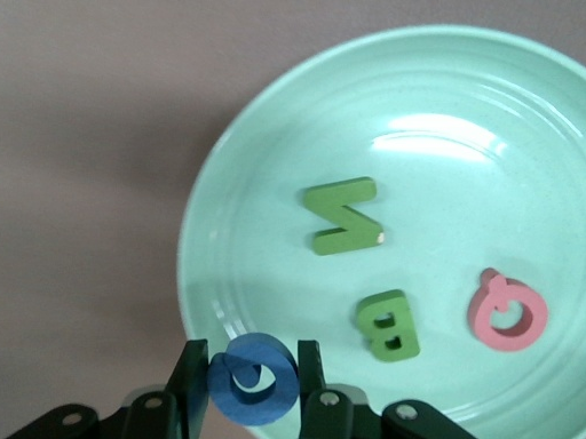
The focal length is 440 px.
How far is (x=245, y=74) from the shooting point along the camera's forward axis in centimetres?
18.7

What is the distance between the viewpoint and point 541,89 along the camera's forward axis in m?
0.171

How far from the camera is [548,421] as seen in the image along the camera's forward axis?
0.649ft

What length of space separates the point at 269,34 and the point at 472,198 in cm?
11.1

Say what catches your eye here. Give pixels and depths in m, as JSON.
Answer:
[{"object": "blue letter", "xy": [252, 381], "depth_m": 0.144}, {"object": "green plate", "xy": [256, 202], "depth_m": 0.192}]

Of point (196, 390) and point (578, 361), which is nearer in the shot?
point (196, 390)

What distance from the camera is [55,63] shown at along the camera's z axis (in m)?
0.187

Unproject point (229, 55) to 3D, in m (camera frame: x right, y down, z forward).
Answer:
(-0.027, -0.070, 0.185)

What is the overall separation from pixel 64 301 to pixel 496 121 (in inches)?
8.39

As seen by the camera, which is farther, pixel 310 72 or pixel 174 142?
pixel 174 142

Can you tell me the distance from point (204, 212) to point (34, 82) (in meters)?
0.097

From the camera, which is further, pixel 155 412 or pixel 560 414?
pixel 560 414

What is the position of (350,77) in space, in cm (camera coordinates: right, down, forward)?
(2.3, -5.7, 17.4)

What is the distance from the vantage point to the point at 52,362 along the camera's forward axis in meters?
0.221

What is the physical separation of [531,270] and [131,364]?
19.4 cm

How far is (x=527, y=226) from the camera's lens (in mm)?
194

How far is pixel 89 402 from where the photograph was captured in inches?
8.89

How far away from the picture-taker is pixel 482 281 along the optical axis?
0.652ft
